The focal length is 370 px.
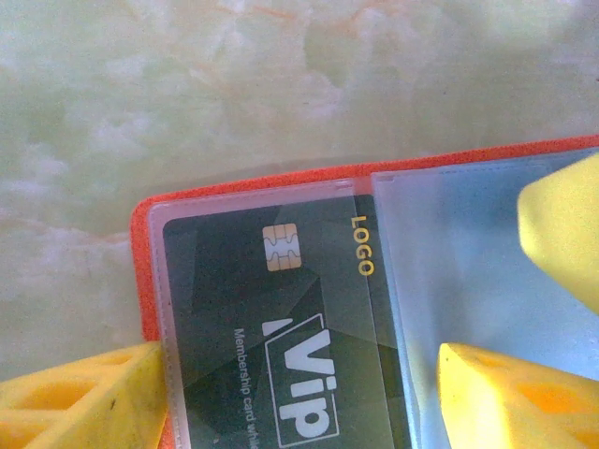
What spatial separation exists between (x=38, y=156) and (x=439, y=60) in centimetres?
11.8

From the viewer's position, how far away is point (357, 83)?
109 millimetres

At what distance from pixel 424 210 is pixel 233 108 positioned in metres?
0.060

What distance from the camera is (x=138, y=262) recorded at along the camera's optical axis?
96 millimetres

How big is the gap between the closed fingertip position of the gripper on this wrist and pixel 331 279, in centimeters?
1.7

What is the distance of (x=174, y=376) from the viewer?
9.0cm

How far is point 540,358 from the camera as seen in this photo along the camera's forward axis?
9.9 centimetres

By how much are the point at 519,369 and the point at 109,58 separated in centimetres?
12.7

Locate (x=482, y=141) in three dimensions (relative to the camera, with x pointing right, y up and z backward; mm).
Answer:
(56, 25, -112)

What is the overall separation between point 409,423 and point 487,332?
0.104 ft

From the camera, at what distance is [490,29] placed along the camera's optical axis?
0.377ft

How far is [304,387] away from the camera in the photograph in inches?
3.61

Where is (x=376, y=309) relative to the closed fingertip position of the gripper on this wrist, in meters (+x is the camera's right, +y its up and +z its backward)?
(0.019, 0.008, 0.000)

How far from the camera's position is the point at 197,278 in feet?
0.301

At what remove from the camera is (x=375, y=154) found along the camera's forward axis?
107 millimetres

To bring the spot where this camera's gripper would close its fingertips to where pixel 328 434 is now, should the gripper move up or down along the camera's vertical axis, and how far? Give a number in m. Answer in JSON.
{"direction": "down", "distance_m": 0.022}

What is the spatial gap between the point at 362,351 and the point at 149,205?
0.221 feet

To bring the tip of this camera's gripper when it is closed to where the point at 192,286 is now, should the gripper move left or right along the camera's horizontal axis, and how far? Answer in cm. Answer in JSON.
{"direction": "left", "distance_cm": 2.8}

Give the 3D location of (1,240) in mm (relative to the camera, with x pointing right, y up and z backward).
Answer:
(-77, -4, -95)

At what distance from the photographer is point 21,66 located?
0.099 m

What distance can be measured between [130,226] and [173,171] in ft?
0.062

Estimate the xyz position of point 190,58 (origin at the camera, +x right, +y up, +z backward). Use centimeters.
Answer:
(-3.1, 4.7, -10.4)
